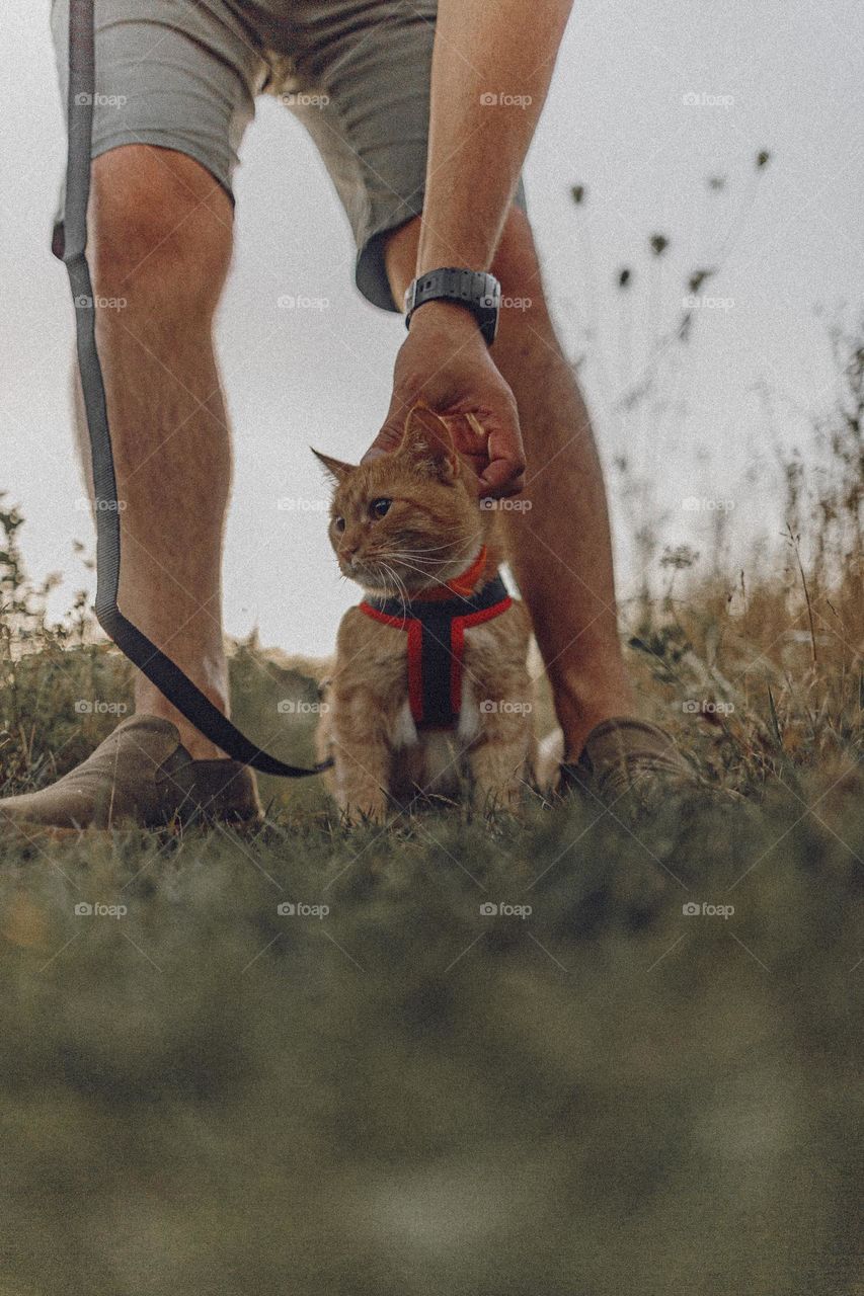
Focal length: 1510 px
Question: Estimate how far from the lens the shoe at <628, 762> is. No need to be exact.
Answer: 112 centimetres

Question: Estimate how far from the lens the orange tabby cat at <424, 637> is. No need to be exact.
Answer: 118 centimetres

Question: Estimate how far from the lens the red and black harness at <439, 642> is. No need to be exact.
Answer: 117 centimetres

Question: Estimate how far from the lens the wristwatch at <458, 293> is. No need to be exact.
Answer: 107 centimetres

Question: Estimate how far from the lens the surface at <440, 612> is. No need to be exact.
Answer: 119 centimetres

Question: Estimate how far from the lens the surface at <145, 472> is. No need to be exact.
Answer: 120 centimetres

